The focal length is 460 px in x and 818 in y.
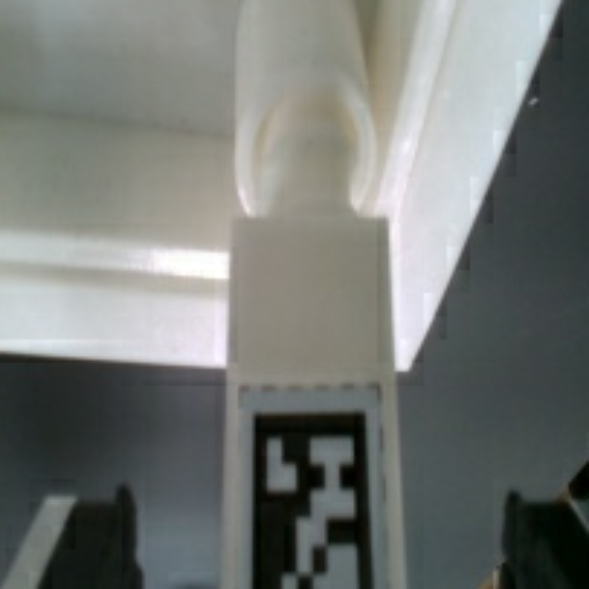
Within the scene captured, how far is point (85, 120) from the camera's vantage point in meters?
0.127

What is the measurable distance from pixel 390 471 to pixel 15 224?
0.093 m

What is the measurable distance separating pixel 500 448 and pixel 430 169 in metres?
0.169

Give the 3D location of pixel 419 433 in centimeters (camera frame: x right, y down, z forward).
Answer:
(6.3, 4.0, 23.4)

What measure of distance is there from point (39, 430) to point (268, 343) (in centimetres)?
17.3

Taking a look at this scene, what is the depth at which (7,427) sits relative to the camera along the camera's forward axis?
0.208 m

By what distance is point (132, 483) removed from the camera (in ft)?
0.786

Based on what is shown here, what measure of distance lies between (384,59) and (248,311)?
53 mm

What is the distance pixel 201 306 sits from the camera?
0.128m

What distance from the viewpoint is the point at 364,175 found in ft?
0.339

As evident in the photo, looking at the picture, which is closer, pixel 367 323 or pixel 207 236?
pixel 367 323

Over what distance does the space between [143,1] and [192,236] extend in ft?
0.114

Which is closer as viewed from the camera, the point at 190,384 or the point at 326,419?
the point at 326,419

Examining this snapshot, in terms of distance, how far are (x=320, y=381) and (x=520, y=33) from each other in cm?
5.8

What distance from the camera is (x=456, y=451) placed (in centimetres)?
24.6

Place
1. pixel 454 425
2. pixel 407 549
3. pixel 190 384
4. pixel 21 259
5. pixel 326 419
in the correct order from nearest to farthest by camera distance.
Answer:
pixel 326 419, pixel 21 259, pixel 190 384, pixel 454 425, pixel 407 549

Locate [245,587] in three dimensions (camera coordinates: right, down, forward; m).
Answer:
(-0.008, 0.027, 0.076)

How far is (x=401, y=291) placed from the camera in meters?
0.131

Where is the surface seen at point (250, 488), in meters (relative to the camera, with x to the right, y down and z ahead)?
(-0.007, 0.019, 0.078)

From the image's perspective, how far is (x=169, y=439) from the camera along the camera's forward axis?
0.724ft

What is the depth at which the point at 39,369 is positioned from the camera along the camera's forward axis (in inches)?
7.43

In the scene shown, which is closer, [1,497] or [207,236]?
[207,236]

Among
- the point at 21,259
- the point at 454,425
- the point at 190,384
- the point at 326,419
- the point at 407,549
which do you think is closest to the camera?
the point at 326,419
